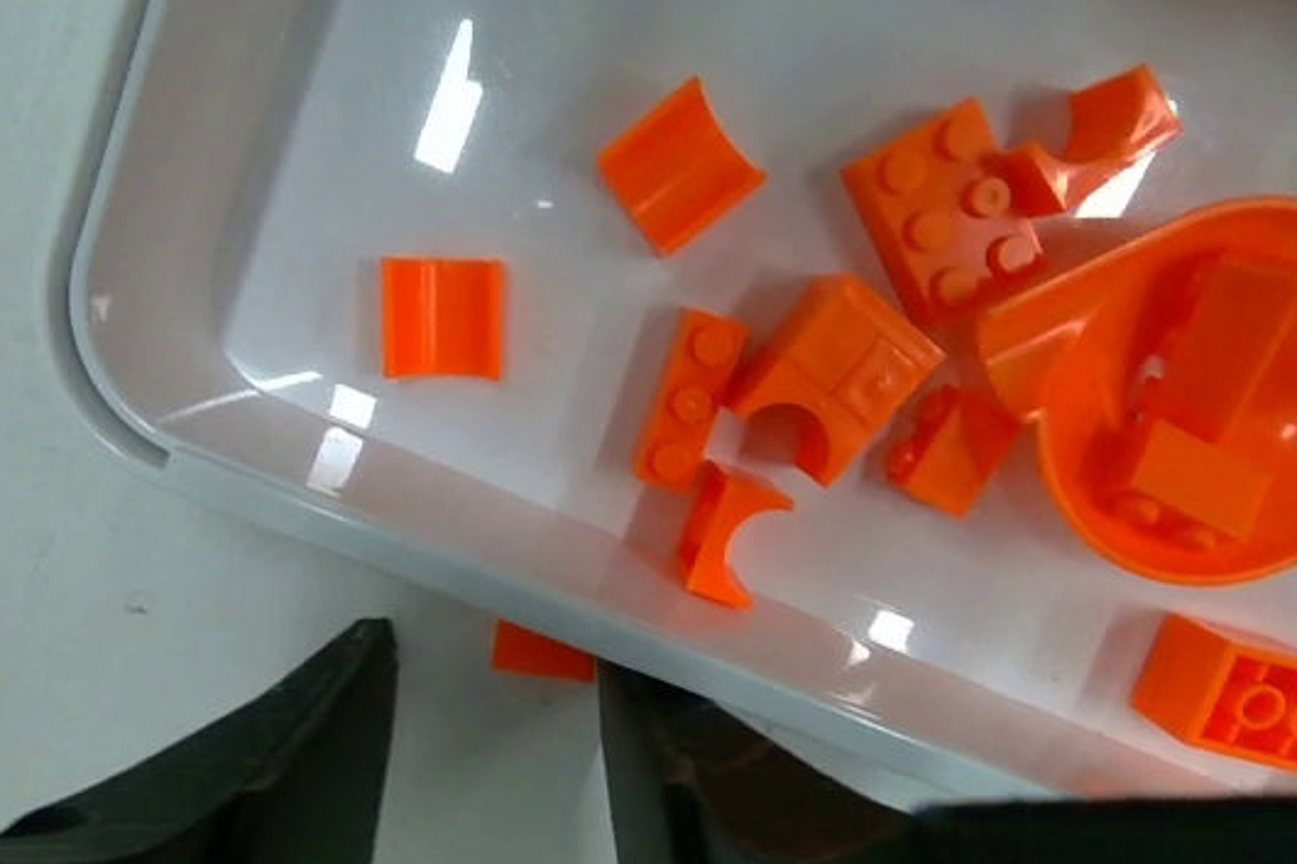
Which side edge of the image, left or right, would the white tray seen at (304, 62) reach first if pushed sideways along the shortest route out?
left
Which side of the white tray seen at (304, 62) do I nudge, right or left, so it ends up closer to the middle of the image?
left
